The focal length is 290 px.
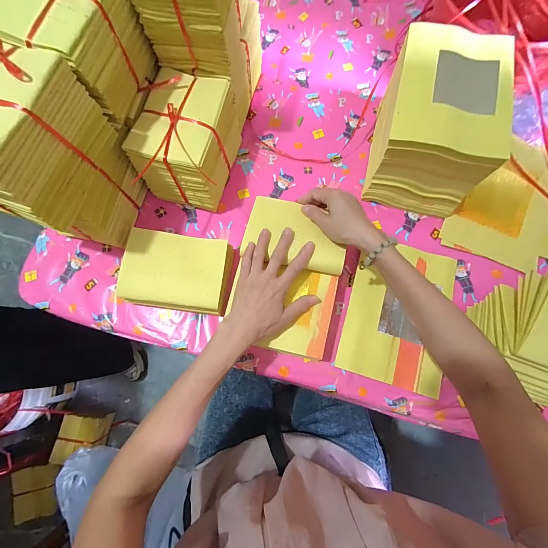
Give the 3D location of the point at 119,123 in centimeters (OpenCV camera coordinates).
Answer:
(-22.6, -22.0, 41.7)

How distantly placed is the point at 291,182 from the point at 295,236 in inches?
6.27

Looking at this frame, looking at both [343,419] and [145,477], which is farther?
[343,419]

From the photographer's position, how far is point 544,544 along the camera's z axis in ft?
0.67

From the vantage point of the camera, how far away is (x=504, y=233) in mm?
512

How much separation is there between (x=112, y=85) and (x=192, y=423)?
17.66 inches

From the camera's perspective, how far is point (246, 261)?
0.42m

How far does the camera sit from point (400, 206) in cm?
51.9

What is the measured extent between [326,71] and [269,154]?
0.23m

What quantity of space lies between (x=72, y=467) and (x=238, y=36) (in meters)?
1.03

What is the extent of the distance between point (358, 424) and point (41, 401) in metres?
1.03

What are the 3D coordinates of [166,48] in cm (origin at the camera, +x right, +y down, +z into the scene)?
(-16.1, -33.7, 42.7)

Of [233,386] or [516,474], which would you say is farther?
[233,386]

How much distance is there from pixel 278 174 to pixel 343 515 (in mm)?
510

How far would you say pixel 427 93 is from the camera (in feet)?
1.34

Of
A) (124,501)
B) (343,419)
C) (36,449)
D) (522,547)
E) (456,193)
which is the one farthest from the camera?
(36,449)

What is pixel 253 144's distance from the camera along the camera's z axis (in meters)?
0.57

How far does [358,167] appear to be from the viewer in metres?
0.56

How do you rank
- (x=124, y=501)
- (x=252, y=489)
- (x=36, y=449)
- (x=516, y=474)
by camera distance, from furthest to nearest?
(x=36, y=449), (x=252, y=489), (x=124, y=501), (x=516, y=474)

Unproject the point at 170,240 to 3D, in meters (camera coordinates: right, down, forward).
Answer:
(-0.167, -0.054, 0.460)

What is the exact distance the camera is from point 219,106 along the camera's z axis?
44.3 centimetres

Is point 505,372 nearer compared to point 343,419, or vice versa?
point 505,372

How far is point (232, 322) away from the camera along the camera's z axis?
379mm
